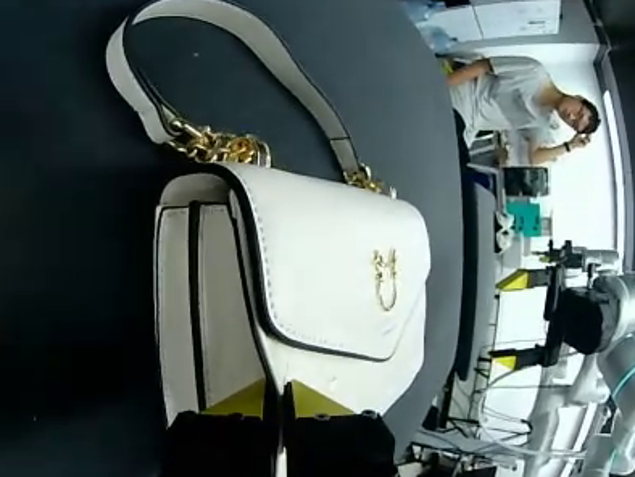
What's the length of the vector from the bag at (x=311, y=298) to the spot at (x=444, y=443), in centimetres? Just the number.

193.8

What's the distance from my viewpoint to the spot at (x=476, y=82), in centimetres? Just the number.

141.7

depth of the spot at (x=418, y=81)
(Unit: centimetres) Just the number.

46.9

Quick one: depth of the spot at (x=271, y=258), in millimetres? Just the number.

98

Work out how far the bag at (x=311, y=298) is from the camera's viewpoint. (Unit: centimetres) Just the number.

11.2

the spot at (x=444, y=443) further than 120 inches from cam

No

